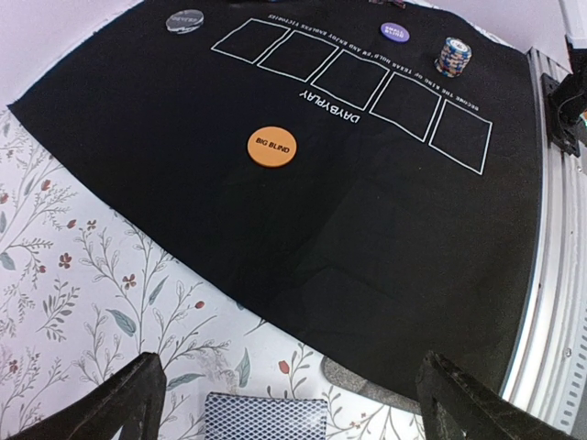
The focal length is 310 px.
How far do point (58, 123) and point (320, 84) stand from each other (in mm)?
341

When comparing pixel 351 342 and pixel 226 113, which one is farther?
pixel 226 113

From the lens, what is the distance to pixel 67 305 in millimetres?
230

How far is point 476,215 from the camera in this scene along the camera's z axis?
11.16 inches

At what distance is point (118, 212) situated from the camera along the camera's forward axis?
0.27 metres

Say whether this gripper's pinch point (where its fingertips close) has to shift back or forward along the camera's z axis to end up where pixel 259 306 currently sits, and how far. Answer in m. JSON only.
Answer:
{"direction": "forward", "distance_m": 0.148}

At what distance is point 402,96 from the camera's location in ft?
1.15

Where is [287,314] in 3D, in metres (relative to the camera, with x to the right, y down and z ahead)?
(-0.003, 0.079, 0.240)

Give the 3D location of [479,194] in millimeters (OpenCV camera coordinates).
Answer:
(202, -23, 294)

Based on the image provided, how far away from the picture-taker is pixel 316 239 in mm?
268

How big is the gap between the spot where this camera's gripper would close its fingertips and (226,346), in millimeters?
154

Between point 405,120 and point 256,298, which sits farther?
point 405,120

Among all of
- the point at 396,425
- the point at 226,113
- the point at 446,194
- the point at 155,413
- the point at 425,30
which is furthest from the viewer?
the point at 425,30

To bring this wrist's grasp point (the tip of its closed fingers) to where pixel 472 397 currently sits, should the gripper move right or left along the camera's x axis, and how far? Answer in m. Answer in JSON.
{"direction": "right", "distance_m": 0.046}

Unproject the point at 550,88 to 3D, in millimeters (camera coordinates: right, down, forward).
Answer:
(474, -233, 401)

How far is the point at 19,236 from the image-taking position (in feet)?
0.83

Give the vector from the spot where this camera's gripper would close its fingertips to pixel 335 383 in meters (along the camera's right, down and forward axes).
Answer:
(0.034, 0.080, 0.126)

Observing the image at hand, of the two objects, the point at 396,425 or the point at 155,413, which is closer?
the point at 155,413

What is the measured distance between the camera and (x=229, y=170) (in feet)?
0.96

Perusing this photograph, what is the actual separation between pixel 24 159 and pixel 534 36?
927mm

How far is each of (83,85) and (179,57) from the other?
0.15 metres

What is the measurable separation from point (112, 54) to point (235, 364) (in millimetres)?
449

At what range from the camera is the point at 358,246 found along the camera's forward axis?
0.27m

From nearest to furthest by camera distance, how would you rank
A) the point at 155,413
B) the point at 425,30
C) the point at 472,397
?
the point at 472,397 < the point at 155,413 < the point at 425,30

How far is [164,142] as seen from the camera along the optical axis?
1.001ft

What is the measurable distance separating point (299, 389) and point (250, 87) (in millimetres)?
315
